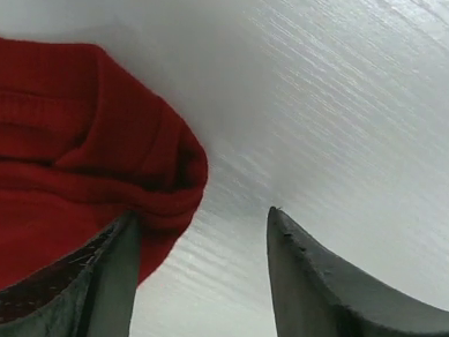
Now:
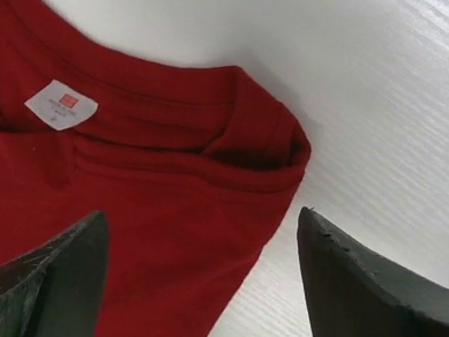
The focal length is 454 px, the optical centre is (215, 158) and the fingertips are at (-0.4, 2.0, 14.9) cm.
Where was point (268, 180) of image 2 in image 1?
[158, 202]
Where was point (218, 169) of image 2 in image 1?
[85, 185]
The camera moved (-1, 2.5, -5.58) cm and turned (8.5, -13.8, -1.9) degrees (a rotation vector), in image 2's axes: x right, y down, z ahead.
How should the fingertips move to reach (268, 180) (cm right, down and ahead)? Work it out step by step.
Match in image 1: (158, 202)
Lens distortion: small
Corrected for the turn = (158, 202) rotated by (-8.5, 13.8, 1.9) degrees = (265, 272)
Shift in y = 272 - 180 = 92 px
Pixels from centre = 272 - 158 = 114 px
Depth = (focal length · move down - pixels from centre · move ahead) / shift = (454 · 2.5 - 114 · (-5.58)) / 92 = (1135 - (-636.12)) / 92 = 1771.12 / 92 = 19.3 cm
Right of the camera = (x - centre x) · depth / focal length = (268 - 215) · 19.3 / 454 = 2.3 cm
Down from the camera = (y - centre y) · depth / focal length = (180 - 158) · 19.3 / 454 = 0.9 cm
Offset = (right, down, depth) - fingertips = (2.3, 0.9, 19.3) - (-0.4, 2.0, 14.9) = (2.7, -1.1, 4.4) cm
Between the fingers? no
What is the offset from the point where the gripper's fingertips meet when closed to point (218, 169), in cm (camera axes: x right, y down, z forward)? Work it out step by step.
Match in image 1: (85, 185)
Lens distortion: small
Corrected for the turn = (85, 185) rotated by (-8.5, 13.8, 1.9) degrees = (195, 249)
Shift in y = 249 - 169 = 80 px
Pixels from centre = 249 - 158 = 91 px
Depth = (focal length · move down - pixels from centre · move ahead) / shift = (454 · 2.5 - 91 · (-5.58)) / 80 = (1135 - (-507.78)) / 80 = 1642.78 / 80 = 20.5 cm
Right of the camera = (x - centre x) · depth / focal length = (218 - 215) · 20.5 / 454 = 0.1 cm
Down from the camera = (y - centre y) · depth / focal length = (169 - 158) · 20.5 / 454 = 0.5 cm
Offset = (right, down, depth) - fingertips = (0.1, 0.5, 20.5) - (-0.4, 2.0, 14.9) = (0.5, -1.5, 5.6) cm
Between the fingers? no
